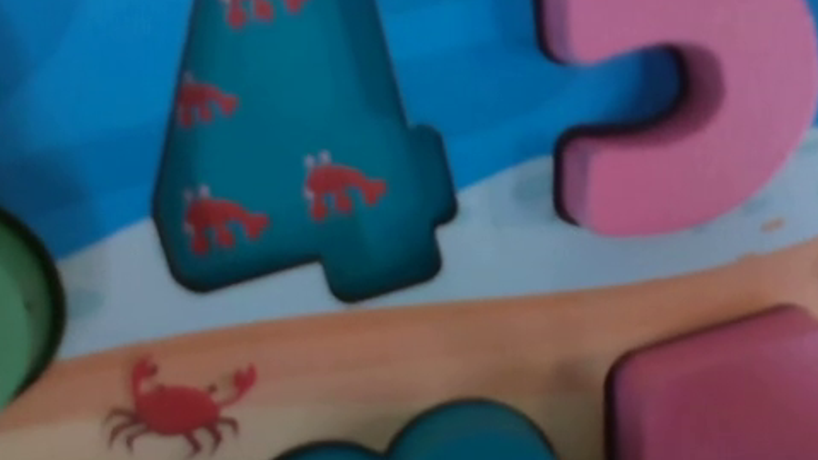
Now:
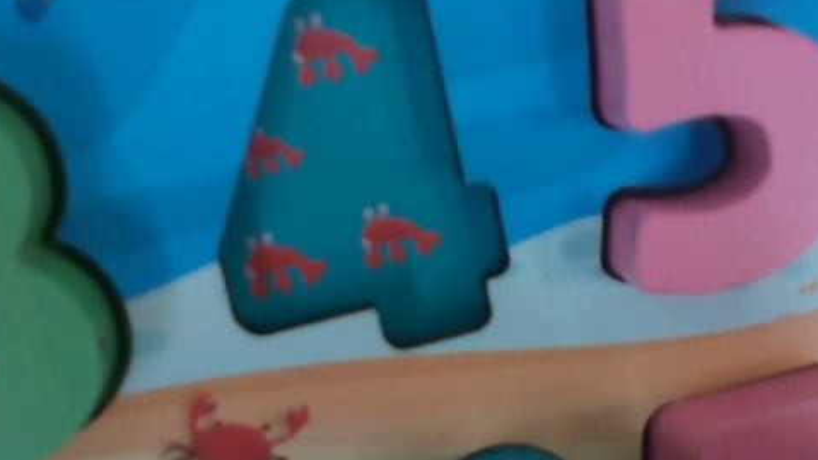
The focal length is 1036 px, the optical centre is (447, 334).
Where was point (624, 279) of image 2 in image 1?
[577, 223]
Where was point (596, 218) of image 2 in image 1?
[547, 158]
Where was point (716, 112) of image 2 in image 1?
[665, 39]
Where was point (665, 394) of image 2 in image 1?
[626, 340]
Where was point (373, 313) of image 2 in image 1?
[318, 267]
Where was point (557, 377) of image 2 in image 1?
[513, 326]
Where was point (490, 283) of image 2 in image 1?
[439, 231]
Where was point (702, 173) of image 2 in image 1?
[656, 108]
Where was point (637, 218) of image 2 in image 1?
[588, 157]
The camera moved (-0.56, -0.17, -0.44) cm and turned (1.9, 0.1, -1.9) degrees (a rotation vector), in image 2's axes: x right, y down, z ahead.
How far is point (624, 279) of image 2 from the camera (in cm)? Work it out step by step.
In image 1: (577, 223)
Lens distortion: small
With the camera's turn undone = (577, 223) rotated by (-1.9, -0.1, 1.9) degrees = (578, 262)
Parallax in x = 578 - 624 = -46 px
Pixels from centre = 578 - 447 = 131 px
Depth = (focal length × move right - pixels from centre × move ahead) / parallax = (1036 × (-0.56) - 131 × (-0.44)) / (-46) = (-580.16 - (-57.64)) / (-46) = -522.52 / (-46) = 11.4 cm
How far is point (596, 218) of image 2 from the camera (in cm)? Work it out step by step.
In image 1: (547, 158)
Lens distortion: small
With the camera's turn undone = (547, 158) rotated by (-1.9, -0.1, 1.9) degrees = (550, 197)
Parallax in x = 550 - 596 = -46 px
Pixels from centre = 550 - 447 = 103 px
Depth = (focal length × move right - pixels from centre × move ahead) / parallax = (1036 × (-0.56) - 103 × (-0.44)) / (-46) = (-580.16 - (-45.32)) / (-46) = -534.84 / (-46) = 11.6 cm
